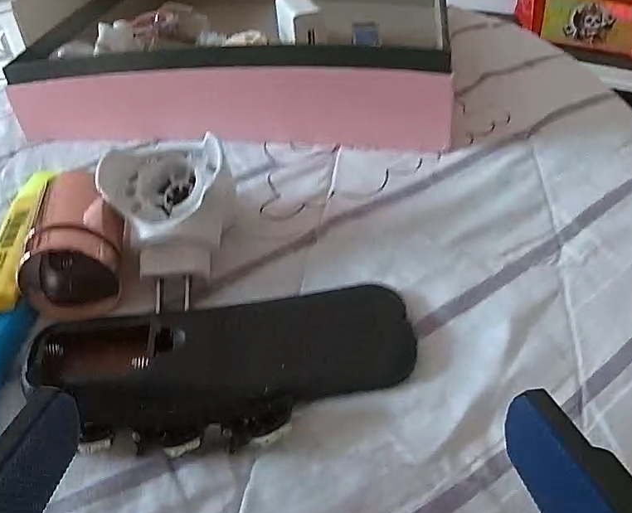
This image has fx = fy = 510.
distance from camera to point (520, 205) in centimetres? The depth at point (520, 205) is 22.9 cm.
What is the Euclidean distance between point (617, 352) and point (329, 186) in centimetres? Between point (617, 352) and point (329, 186), the distance is 15.3 cm.
Which is more close to camera, point (617, 352) or point (329, 186)? The nearer to the camera, of point (617, 352) and point (329, 186), is point (617, 352).
Given point (268, 421) and point (540, 403), return the one closer to the camera. For point (268, 421) versus point (540, 403), closer to the camera is point (540, 403).
I want to know how far point (542, 249) is from the camera. Give it in centimetres. Along the camera's viewing axis, point (542, 249) is 20.8 cm out.
At what distance from the camera does point (502, 470) appear in centimetres? Point (502, 470) lies at roughly 14.5 cm from the camera.
Compute the norm of the vector from point (542, 249) to point (502, 470). Give it in centimetres. The distance from point (542, 249) to point (502, 470) is 10.2 cm.
What's the spatial distance between point (520, 205) and point (268, 421) in centimetres? Measured in 3D, the distance from point (520, 205) to point (268, 421) is 15.4 cm.
